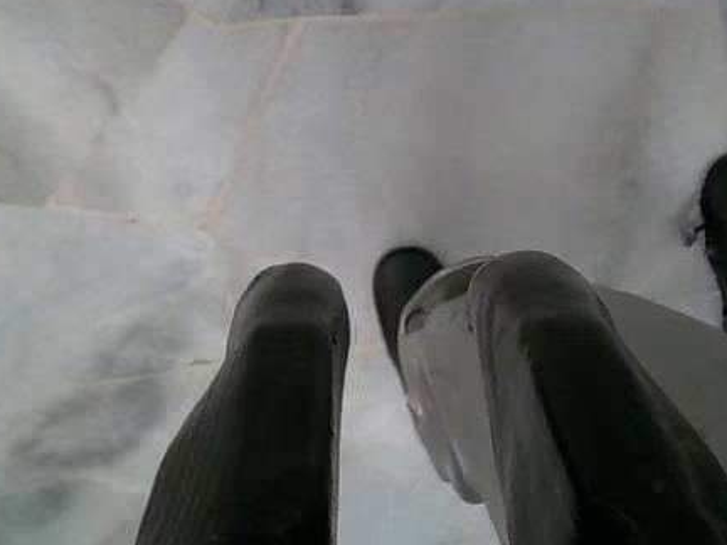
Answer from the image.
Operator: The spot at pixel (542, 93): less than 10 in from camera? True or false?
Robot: false
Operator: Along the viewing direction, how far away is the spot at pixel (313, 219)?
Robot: It's roughly 63.8 cm from the lens.
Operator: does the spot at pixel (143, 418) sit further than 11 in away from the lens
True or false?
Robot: true
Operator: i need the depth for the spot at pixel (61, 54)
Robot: The camera is 62.0 cm from the spot at pixel (61, 54).
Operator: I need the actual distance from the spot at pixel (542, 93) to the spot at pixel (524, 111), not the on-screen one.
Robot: Close to 2.3 cm.
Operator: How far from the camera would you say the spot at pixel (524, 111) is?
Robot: It's about 61.0 cm away.
